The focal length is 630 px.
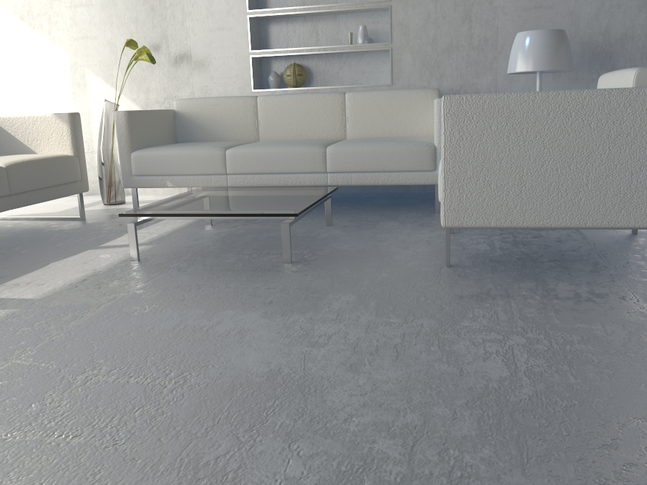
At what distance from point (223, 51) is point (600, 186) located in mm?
2922

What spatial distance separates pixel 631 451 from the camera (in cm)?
104

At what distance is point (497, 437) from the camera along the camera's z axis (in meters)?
1.10

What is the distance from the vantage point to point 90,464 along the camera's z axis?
42.1 inches

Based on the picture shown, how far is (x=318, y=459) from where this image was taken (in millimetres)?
1054

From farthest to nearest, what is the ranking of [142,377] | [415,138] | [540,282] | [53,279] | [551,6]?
[551,6] → [415,138] → [53,279] → [540,282] → [142,377]

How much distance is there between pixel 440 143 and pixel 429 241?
78cm

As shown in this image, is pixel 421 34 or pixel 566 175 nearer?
pixel 566 175

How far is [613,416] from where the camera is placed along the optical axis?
3.78 feet

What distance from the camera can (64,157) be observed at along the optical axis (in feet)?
11.1

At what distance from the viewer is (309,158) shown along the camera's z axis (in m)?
3.40

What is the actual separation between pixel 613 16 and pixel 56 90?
371 cm

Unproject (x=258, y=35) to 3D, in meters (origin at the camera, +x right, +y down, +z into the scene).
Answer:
(-0.45, -1.41, 4.33)

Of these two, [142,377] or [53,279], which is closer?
[142,377]

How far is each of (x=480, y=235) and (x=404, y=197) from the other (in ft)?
4.12

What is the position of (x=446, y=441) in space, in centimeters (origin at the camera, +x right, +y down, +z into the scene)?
(21, 34, 109)

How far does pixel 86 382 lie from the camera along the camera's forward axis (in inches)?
55.1

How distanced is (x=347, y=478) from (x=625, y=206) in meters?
1.45

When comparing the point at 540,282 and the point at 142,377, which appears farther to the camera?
the point at 540,282

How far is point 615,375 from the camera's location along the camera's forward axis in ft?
4.34

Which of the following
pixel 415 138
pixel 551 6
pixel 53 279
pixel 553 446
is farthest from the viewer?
pixel 551 6

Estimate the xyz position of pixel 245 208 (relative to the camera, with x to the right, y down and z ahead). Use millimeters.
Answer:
(-310, -134, 2514)

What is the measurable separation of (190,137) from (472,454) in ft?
11.4
